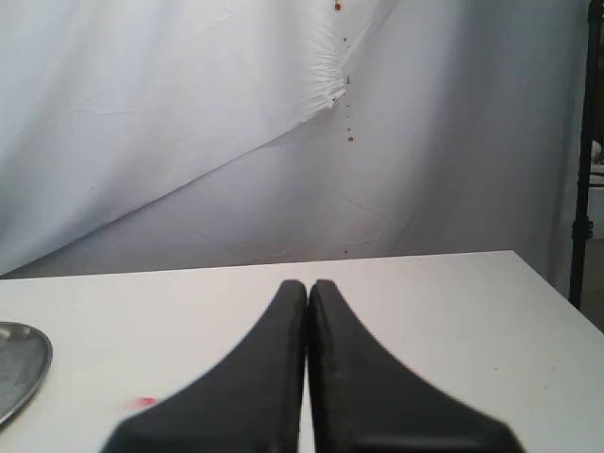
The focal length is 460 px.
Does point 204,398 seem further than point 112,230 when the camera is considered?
No

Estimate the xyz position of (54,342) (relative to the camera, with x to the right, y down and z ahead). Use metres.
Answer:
(-0.295, 0.161, 0.562)

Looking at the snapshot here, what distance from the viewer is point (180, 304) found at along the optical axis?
0.634 metres

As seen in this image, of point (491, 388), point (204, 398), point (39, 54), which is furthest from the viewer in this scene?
point (39, 54)

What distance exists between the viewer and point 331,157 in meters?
0.872

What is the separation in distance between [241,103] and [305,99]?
112 mm

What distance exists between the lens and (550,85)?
2.767ft

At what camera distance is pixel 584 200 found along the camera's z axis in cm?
88.3

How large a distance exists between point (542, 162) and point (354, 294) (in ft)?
1.688

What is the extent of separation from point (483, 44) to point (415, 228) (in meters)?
0.359

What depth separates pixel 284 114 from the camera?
32.36 inches

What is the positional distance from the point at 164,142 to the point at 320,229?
339 millimetres

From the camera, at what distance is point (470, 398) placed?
441mm

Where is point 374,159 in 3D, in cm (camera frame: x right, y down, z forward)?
(13.9, -9.1, 88.0)

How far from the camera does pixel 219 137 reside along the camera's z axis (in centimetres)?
83.0

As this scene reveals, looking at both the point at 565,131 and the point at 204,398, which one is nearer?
the point at 204,398

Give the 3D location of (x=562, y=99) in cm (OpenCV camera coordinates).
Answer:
(47.7, -19.7, 85.4)

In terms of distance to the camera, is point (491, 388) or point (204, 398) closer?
point (204, 398)

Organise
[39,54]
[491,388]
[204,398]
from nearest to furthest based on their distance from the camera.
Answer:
[204,398], [491,388], [39,54]

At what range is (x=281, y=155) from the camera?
2.829 ft

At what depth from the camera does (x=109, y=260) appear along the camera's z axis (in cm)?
93.0

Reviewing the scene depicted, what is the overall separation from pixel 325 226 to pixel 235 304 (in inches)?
13.62

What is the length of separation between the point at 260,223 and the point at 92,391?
0.485 metres
